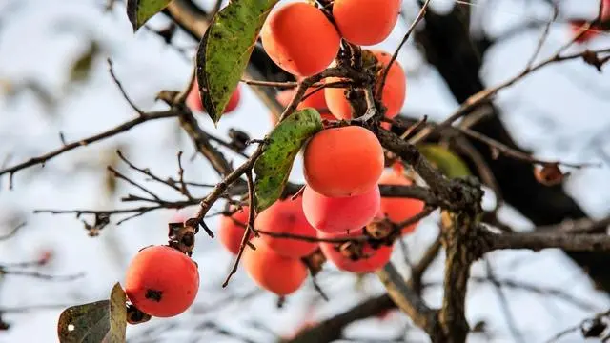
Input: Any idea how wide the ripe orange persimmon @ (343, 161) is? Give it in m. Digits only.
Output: 0.054
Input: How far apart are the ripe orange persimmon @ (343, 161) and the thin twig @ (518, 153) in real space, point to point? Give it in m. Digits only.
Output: 0.430
